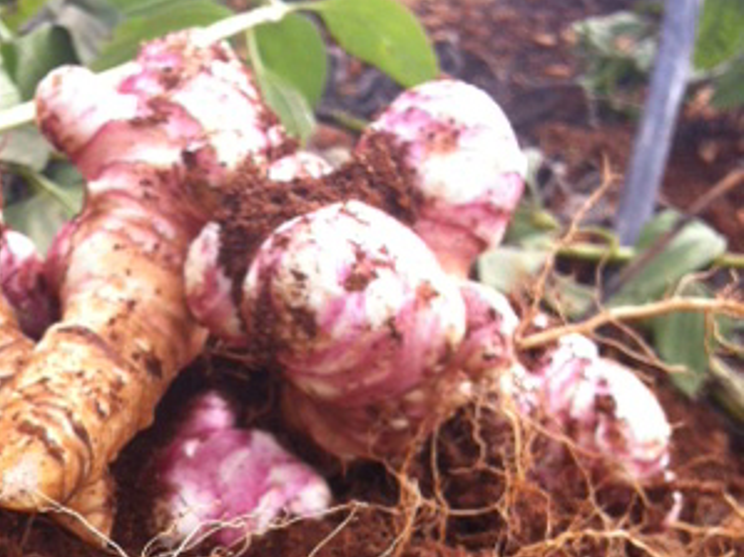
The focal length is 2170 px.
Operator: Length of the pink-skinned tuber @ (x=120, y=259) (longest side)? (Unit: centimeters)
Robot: 12.9 centimetres.
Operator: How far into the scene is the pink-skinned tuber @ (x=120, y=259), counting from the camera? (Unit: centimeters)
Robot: 57.0 centimetres.
